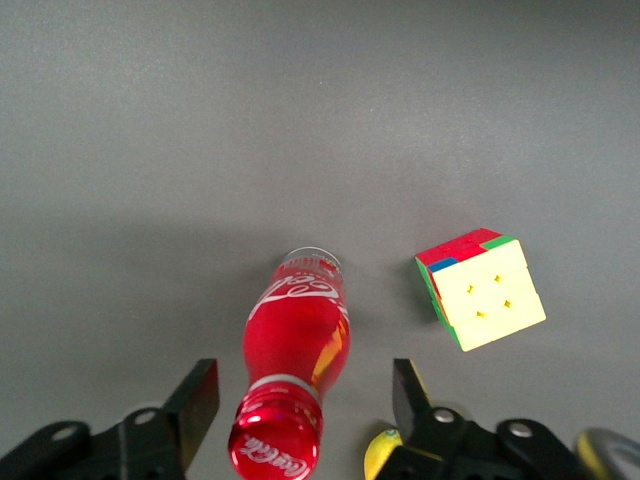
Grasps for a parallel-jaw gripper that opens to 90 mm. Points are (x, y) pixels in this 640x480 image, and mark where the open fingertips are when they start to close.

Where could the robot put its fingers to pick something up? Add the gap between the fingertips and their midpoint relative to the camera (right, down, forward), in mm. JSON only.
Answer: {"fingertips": [[452, 340], [473, 224]], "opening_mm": 84, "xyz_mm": [97, 30, 269]}

